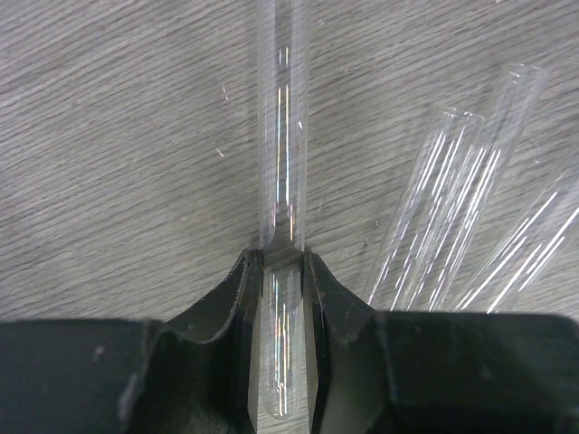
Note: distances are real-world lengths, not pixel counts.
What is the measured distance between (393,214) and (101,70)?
12.7 centimetres

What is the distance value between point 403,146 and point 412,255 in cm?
4.6

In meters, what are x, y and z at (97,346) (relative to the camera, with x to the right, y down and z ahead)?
(-0.018, 0.012, 0.032)

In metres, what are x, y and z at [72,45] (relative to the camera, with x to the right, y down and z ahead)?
(-0.082, -0.065, 0.132)

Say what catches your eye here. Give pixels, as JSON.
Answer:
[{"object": "thin glass tube", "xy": [282, 136]}]

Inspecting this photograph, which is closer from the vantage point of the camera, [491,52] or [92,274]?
[491,52]

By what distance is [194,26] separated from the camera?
12.9cm

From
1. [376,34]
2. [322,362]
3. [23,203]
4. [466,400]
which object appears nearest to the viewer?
[466,400]

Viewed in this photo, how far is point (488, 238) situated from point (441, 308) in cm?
3.7

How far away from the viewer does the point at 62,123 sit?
0.140 metres

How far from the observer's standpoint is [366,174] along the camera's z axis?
14.1 cm

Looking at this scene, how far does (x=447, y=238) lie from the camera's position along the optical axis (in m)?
0.147

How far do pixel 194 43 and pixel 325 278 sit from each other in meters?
0.097

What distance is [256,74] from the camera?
13.2 cm

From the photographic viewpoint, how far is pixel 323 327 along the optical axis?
0.078 meters

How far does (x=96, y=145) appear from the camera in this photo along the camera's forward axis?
0.142 metres

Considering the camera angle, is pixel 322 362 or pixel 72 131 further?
pixel 72 131

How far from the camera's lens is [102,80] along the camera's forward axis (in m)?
0.135
